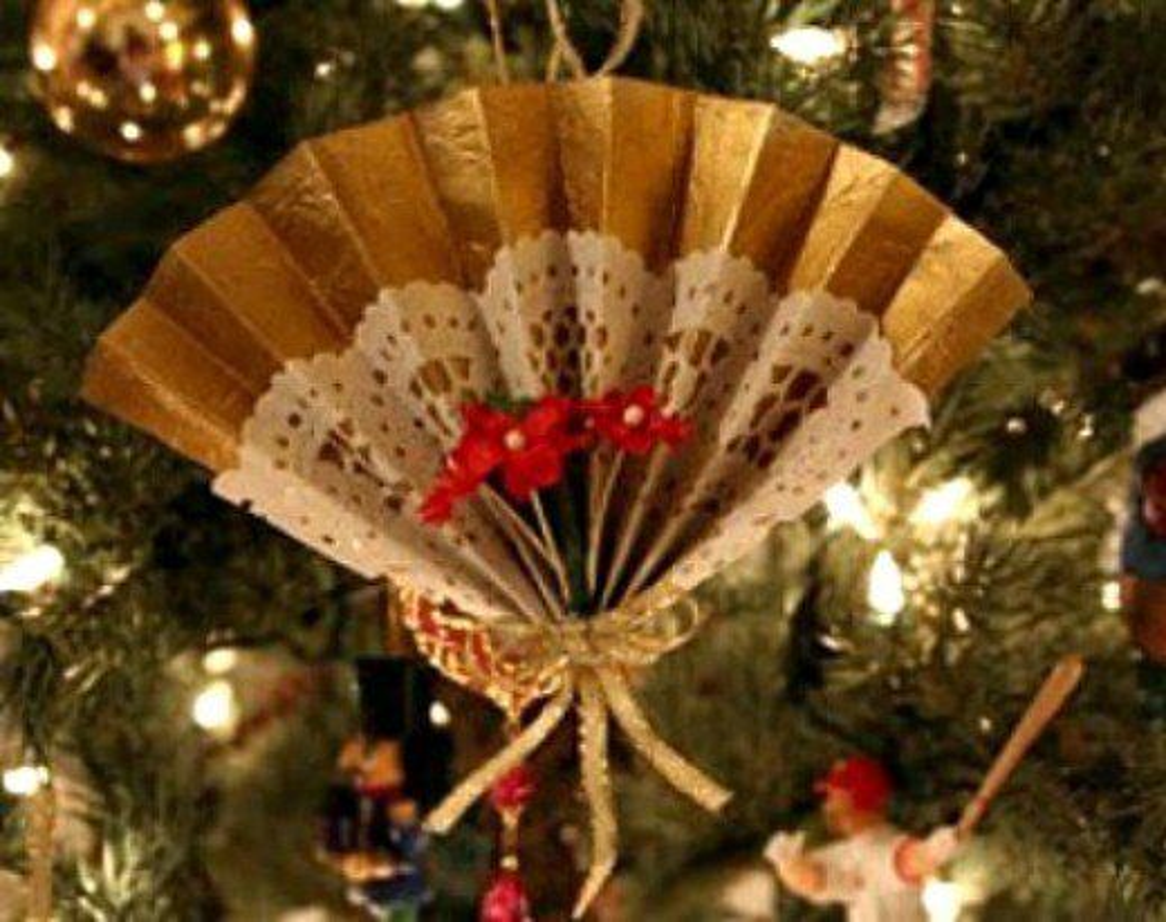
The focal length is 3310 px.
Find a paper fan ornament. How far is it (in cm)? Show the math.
Location: (557, 362)
Opposite edges: (99, 402), (1021, 301)
Span in pixels = sqrt((1021 - 99)^2 + (402 - 301)^2) = 928 px
Real span: about 14.9 cm
Distance = focal length * real span / span in pixels = 3310 * 14.9 / 928 = 53.1 cm
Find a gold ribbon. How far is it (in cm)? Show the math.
Location: (595, 705)
Opposite edges: (572, 914), (644, 604)
Span in pixels = sqrt((644 - 572)^2 + (914 - 604)^2) = 318 px
Real span: about 5.2 cm
Distance = focal length * real span / span in pixels = 3310 * 5.2 / 318 = 54.1 cm
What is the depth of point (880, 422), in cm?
52.8
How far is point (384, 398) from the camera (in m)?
0.530
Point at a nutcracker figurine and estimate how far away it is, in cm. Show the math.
Location: (389, 790)
Opposite edges: (375, 918), (400, 658)
Span in pixels = sqrt((400 - 375)^2 + (918 - 658)^2) = 261 px
Real span: about 4.9 cm
Distance = focal length * real span / span in pixels = 3310 * 4.9 / 261 = 62.1 cm
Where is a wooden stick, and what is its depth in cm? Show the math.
Location: (1023, 739)
Opposite edges: (958, 833), (1077, 656)
Span in pixels = sqrt((1077 - 958)^2 + (833 - 656)^2) = 213 px
Real span: about 3.9 cm
Distance = focal length * real span / span in pixels = 3310 * 3.9 / 213 = 60.6 cm
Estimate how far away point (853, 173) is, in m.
0.532
